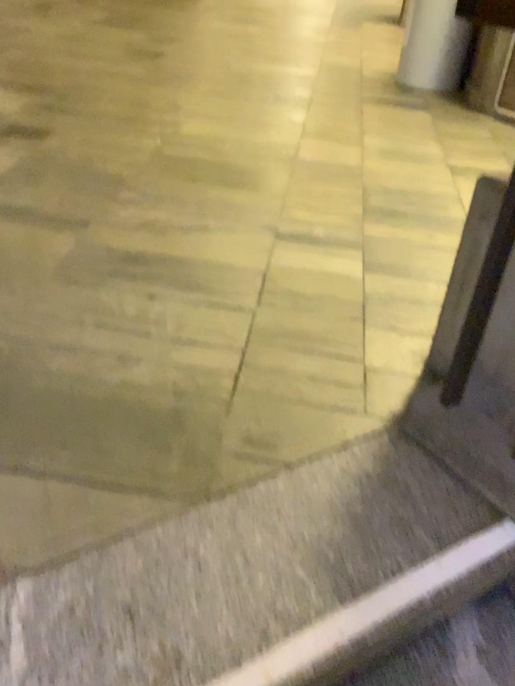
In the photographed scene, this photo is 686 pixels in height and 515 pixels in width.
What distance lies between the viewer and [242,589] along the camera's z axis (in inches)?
45.0

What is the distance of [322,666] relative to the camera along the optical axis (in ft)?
3.48

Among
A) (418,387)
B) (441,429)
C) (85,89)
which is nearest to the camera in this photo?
(441,429)

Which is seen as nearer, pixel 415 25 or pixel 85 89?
pixel 85 89

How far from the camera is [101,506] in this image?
1258 millimetres

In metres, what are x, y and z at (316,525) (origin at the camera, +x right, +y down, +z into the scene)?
(0.11, 0.33, 1.28)

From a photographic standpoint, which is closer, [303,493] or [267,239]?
[303,493]

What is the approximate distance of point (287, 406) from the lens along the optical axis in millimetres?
1565

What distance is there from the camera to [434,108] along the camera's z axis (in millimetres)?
4290

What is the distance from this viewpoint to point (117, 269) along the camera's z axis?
201cm

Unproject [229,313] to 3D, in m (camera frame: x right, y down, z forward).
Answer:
(-0.08, -0.08, 1.88)

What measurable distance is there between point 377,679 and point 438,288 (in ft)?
4.18

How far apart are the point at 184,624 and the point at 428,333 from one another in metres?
1.11

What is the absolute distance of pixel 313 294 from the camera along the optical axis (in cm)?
203

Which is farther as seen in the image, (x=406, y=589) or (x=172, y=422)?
(x=172, y=422)

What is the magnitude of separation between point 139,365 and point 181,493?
0.42 m

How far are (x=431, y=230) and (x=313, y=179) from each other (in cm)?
61

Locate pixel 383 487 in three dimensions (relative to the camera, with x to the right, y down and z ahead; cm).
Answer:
(25, 28, 138)

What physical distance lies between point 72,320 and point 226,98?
2574mm

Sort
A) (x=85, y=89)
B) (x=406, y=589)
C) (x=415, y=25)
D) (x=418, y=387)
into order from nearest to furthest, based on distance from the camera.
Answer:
1. (x=406, y=589)
2. (x=418, y=387)
3. (x=85, y=89)
4. (x=415, y=25)

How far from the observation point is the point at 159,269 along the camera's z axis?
2.05m

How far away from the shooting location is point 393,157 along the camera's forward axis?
3303 mm

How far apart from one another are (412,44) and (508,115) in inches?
41.6
